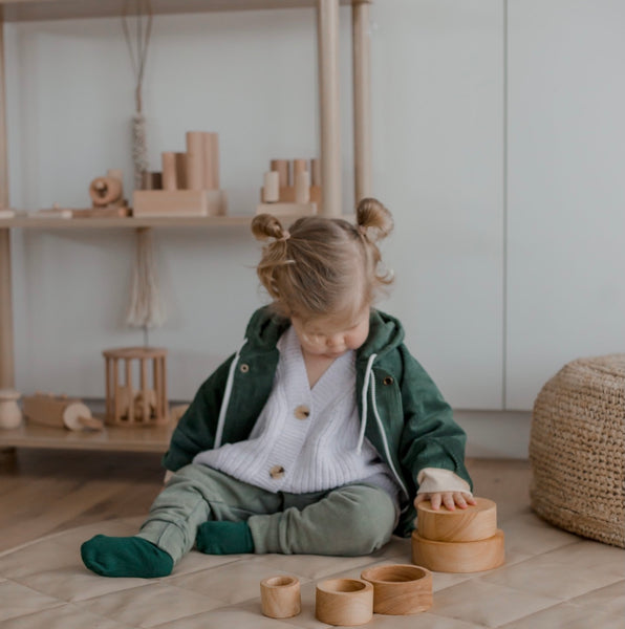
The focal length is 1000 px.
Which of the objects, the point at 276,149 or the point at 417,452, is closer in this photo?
the point at 417,452

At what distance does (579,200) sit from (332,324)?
31.2 inches

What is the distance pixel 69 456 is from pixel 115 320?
31 cm

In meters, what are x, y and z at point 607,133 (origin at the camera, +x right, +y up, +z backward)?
(0.58, 0.35, -1.95)

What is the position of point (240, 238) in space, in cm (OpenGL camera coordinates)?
(-15, 16, -213)

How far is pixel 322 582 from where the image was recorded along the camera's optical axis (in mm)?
1178

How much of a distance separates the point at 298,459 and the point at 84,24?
1189 mm

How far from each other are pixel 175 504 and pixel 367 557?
0.28 metres

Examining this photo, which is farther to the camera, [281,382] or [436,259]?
[436,259]

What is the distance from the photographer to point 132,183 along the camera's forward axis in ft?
7.07

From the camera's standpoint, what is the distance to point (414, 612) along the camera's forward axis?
117 cm

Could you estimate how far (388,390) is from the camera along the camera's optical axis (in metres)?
1.47

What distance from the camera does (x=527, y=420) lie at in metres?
2.06

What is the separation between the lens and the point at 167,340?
2193 mm

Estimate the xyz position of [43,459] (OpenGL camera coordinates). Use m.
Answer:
(-0.58, -0.31, -2.13)

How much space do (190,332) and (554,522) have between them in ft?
3.10

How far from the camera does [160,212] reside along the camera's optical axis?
6.23 ft

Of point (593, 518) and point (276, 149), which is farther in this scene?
point (276, 149)

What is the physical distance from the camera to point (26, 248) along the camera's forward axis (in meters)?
2.24

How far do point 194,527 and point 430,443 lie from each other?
0.36 metres

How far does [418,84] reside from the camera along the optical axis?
6.64 feet
